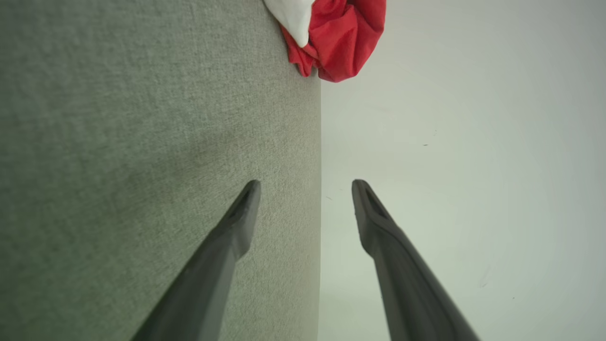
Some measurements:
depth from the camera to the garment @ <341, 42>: 184 mm.
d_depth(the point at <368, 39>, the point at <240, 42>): 59 mm.
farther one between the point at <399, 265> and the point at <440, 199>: The point at <440, 199>.
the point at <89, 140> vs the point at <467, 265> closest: The point at <89, 140>.
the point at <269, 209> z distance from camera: 184 mm.
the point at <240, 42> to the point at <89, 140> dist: 89 mm.
